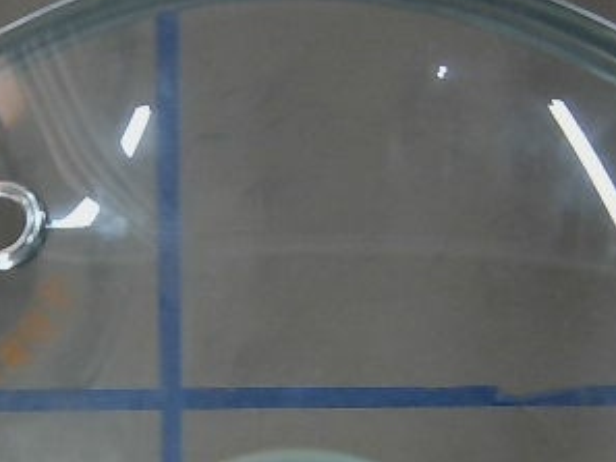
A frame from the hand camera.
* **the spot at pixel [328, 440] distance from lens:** 44.1 centimetres
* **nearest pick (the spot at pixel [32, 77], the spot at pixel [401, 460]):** the spot at pixel [32, 77]
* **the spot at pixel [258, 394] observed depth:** 42.5 centimetres
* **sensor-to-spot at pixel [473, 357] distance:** 44.7 centimetres
